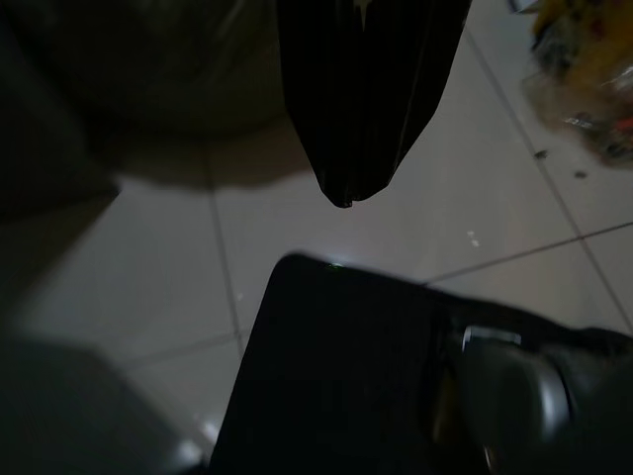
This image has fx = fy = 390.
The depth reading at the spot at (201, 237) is sixty-nine centimetres.
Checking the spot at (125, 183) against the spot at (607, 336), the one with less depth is the spot at (607, 336).
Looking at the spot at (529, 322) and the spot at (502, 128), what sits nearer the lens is the spot at (529, 322).
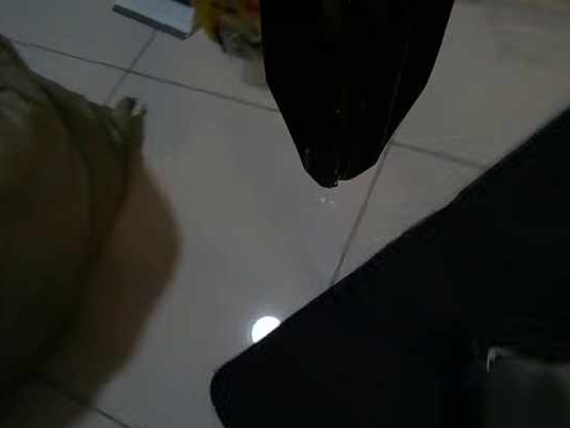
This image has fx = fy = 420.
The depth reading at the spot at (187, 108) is eighty-four centimetres.
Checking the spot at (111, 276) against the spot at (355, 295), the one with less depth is the spot at (355, 295).
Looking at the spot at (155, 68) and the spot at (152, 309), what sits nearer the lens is the spot at (152, 309).
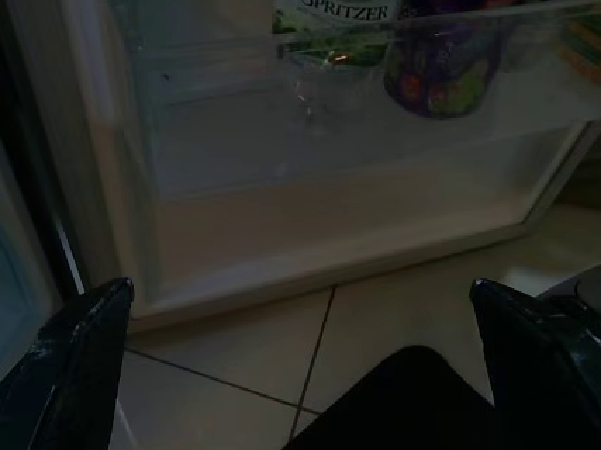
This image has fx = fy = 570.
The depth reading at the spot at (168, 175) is thirty-two centimetres.
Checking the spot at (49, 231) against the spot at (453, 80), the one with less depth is the spot at (453, 80).
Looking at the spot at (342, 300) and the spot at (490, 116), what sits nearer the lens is the spot at (490, 116).
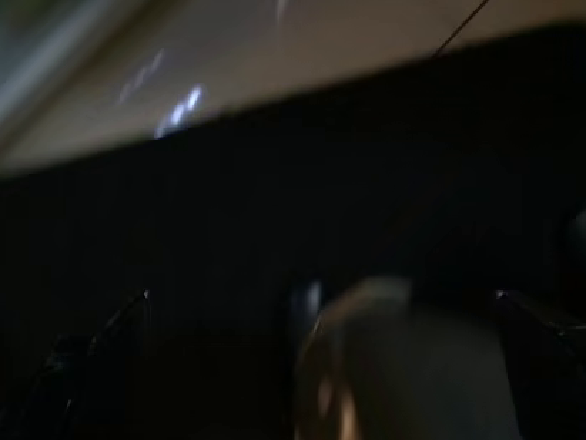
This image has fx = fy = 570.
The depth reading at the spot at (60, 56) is fifty-three centimetres.
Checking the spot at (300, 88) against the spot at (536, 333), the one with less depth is the spot at (536, 333).
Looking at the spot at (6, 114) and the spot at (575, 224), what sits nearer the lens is the spot at (6, 114).
